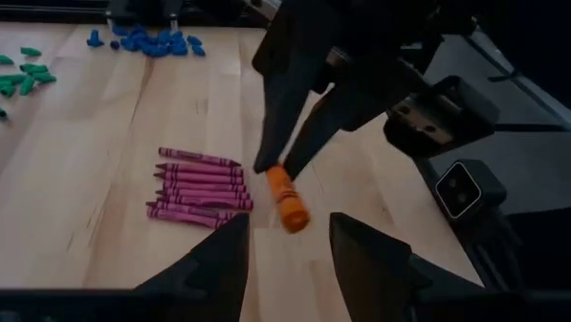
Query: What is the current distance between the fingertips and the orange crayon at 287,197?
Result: The gap between the jaw tips and the orange crayon at 287,197 is about 0.016 m.
